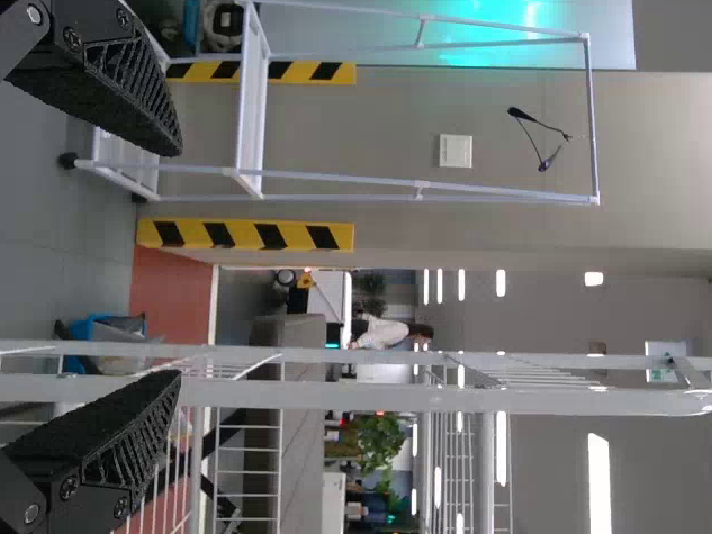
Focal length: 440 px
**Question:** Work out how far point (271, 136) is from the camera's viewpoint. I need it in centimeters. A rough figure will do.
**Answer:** 164 centimeters.

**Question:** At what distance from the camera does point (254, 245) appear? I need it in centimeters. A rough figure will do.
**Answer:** 160 centimeters.

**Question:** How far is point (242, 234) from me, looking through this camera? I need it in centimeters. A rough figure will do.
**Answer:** 160 centimeters.

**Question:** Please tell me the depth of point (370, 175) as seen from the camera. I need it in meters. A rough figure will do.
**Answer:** 1.61 meters.

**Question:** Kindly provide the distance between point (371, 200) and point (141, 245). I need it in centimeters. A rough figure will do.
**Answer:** 91 centimeters.

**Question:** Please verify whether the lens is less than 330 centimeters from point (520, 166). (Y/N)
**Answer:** Y.

